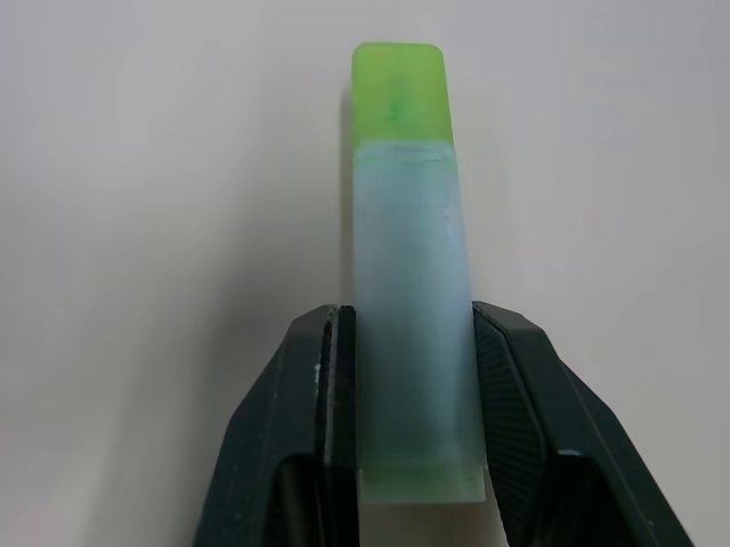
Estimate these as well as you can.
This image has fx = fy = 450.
From the viewpoint of this photo, the spot at pixel <357, 325> is 87 millimetres away.
The picture puts the spot at pixel <163, 478> at a depth of 94 millimetres.
Compared with the spot at pixel <416, 487>, the spot at pixel <407, 136> is farther from the lens by 21 millimetres.
The z-distance from the camera to the highlighter seen at <408, 261> is 90 millimetres.
The spot at pixel <341, 196> has a depth from the camera of 126 millimetres.
Between the highlighter seen at <408, 261> and the spot at pixel <416, 487>, the distance is 42 millimetres.
From where the picture was taken, the spot at pixel <175, 422> is about 99 millimetres away.
The spot at pixel <268, 298> lies at roughly 113 millimetres from the camera.
